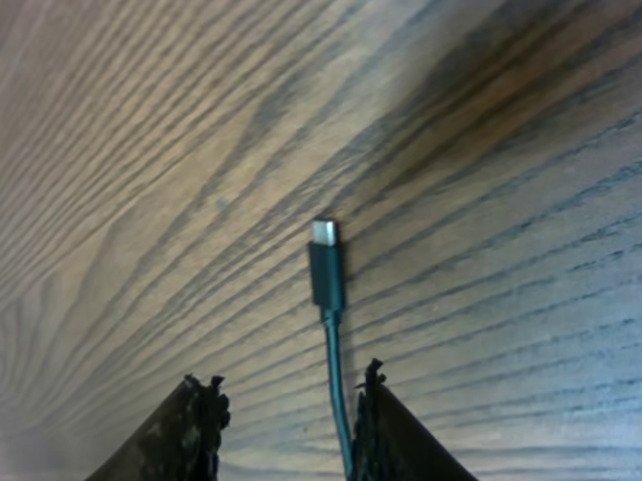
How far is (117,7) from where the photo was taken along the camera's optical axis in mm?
148

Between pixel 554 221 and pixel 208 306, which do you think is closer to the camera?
pixel 554 221

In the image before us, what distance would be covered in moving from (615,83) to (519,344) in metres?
0.07

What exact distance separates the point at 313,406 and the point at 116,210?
0.373 feet

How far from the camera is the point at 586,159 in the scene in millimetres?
107

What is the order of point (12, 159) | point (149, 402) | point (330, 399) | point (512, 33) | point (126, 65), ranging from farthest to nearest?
point (149, 402), point (12, 159), point (330, 399), point (126, 65), point (512, 33)

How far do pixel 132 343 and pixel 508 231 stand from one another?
185 millimetres

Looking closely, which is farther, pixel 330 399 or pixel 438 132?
pixel 330 399

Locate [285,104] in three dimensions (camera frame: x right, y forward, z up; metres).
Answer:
(-0.010, 0.135, 0.039)

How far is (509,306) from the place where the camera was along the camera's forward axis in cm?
13.0

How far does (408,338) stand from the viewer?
0.15 m

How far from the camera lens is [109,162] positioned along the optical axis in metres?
0.18

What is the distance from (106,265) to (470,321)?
0.529 ft

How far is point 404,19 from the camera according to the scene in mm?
111

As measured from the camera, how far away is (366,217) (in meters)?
0.14

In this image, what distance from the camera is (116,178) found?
0.602 feet

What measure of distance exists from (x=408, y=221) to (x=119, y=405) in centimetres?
21.8

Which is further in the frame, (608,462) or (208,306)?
(208,306)

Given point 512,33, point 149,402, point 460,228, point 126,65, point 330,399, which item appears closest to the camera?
point 512,33

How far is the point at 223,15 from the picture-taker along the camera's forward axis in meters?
0.13

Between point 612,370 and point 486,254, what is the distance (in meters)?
0.04

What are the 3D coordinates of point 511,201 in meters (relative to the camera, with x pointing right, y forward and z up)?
(0.047, 0.118, 0.010)

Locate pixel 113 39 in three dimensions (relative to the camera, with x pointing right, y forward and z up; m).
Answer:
(-0.071, 0.154, 0.069)
